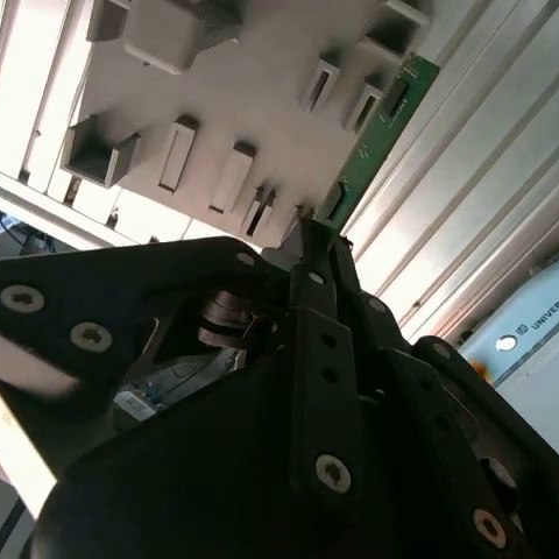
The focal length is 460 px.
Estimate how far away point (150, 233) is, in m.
0.409
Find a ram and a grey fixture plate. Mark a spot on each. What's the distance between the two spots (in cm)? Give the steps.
Ram: at (383, 129), depth ≈ 15.9 cm
Grey fixture plate: at (233, 82), depth ≈ 33.2 cm
Gap in the image plane ≈ 11.5 cm
Depth gap = 33.2 - 15.9 = 17.3 cm
Distance = sqrt(gap in the image plane^2 + depth gap^2) = sqrt(11.5^2 + 17.3^2) = 20.8 cm
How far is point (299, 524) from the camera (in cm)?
6.4
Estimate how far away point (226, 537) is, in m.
0.058
